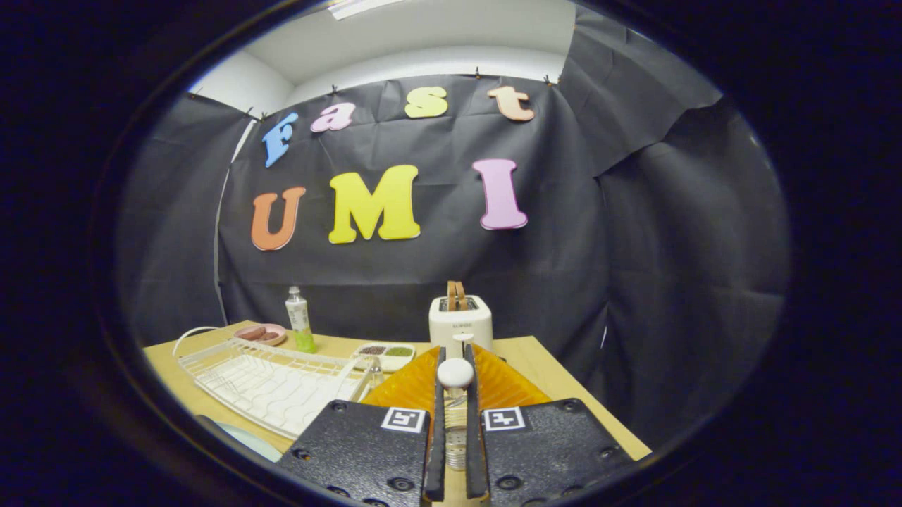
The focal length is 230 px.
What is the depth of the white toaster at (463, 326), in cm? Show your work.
Physical size ≈ 11.3 cm
Endpoints: (429, 329), (491, 324)
Apparent size = √((491 - 429)² + (329 - 324)²) = 62 px
Depth = focal length × physical size / apparent size = 230 × 11.3 / 62 = 41.9 cm
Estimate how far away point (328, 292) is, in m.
0.714
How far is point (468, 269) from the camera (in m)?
0.755
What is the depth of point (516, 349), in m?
0.550
